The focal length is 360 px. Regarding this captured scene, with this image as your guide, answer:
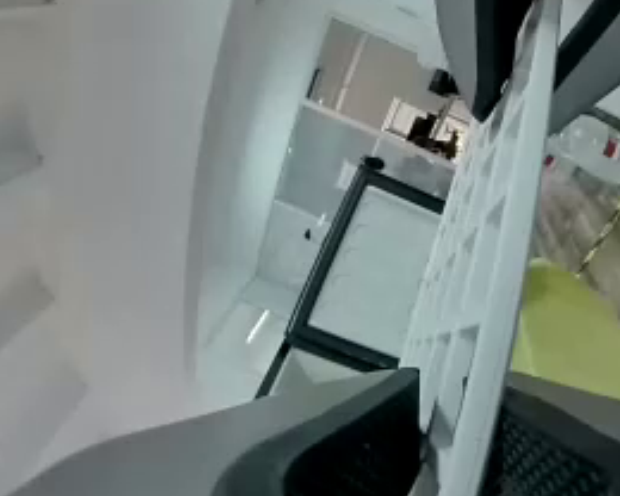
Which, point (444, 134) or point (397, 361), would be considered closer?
point (397, 361)

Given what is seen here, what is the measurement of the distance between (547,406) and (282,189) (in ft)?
14.77

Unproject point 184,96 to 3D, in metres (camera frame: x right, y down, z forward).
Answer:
(-0.745, -0.824, 2.010)

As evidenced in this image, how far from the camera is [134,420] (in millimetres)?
3927

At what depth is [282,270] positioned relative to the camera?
475.2cm

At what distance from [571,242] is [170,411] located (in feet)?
13.93

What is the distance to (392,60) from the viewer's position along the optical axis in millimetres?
3390

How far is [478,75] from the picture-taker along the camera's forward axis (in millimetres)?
113

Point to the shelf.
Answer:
(497,206)

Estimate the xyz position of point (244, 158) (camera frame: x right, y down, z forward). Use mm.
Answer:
(-657, -849, 3568)

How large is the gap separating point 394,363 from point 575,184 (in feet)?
6.36

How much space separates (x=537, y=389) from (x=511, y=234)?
44 mm

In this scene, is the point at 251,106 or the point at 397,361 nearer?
the point at 397,361

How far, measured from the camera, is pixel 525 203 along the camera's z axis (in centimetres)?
8.9

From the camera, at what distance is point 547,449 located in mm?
57

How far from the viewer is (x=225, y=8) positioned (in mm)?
1645

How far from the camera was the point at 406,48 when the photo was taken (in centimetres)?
314.4

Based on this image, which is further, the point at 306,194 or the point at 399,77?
the point at 306,194
